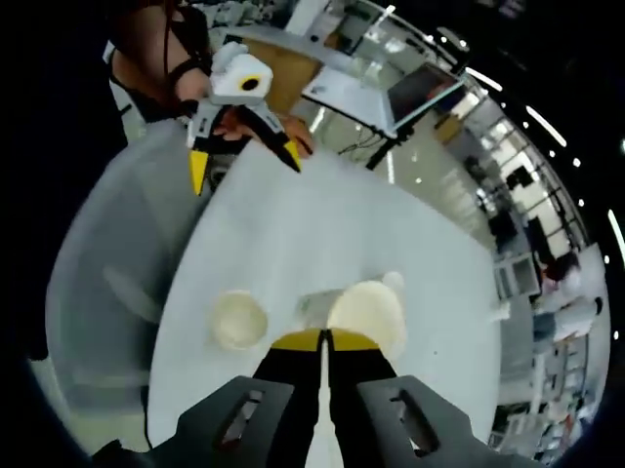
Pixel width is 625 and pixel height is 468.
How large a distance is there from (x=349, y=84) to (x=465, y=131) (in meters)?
4.671

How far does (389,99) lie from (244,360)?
30.71 inches

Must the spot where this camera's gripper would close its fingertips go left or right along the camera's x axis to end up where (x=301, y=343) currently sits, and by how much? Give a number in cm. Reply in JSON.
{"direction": "left", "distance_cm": 2.2}

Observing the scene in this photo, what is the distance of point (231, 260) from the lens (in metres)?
0.327

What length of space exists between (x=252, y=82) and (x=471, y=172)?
5.571 meters

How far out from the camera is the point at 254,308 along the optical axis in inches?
9.29

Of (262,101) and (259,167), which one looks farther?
(259,167)

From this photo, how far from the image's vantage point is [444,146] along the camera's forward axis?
13.225 ft

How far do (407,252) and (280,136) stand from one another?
1.411 ft

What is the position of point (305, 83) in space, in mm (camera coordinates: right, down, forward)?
(-150, -1299, 1385)

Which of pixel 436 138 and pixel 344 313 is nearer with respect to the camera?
pixel 344 313

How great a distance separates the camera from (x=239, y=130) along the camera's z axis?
10.86 inches

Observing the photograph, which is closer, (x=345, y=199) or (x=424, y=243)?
(x=345, y=199)

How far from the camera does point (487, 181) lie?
148.36 inches

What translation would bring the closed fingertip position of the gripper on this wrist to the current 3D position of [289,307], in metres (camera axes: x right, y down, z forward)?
(-0.068, 0.063, 0.208)

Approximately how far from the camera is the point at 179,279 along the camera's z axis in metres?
0.270

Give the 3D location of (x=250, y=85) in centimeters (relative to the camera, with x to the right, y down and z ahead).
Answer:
(-9.4, -19.8, 20.4)

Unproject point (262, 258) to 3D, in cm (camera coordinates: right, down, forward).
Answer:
(-10.7, 3.7, 35.3)

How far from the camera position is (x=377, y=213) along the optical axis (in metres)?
0.542

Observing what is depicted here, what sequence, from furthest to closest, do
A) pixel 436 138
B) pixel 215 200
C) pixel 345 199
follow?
pixel 436 138 → pixel 345 199 → pixel 215 200

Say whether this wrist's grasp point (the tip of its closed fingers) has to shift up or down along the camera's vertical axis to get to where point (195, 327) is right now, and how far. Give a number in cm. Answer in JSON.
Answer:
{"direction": "down", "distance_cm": 8.1}

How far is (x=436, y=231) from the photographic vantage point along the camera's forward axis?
0.652 m

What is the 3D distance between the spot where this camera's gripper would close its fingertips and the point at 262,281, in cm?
23.8

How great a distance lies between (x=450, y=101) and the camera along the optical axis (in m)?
3.698

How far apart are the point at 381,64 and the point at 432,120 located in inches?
85.43

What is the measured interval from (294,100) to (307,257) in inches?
67.54

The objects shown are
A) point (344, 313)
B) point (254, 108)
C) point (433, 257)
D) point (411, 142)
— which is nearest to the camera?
point (344, 313)
